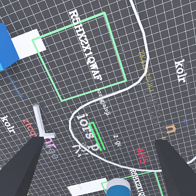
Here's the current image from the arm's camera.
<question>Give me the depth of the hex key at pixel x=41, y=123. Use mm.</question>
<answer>312 mm</answer>
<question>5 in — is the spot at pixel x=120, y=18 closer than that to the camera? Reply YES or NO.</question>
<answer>NO</answer>
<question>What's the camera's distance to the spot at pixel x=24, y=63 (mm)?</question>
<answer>279 mm</answer>
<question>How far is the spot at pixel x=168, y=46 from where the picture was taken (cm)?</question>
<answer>26.1 cm</answer>
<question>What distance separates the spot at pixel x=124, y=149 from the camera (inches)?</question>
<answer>13.2 in</answer>
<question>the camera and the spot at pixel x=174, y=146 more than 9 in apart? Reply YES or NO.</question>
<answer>YES</answer>
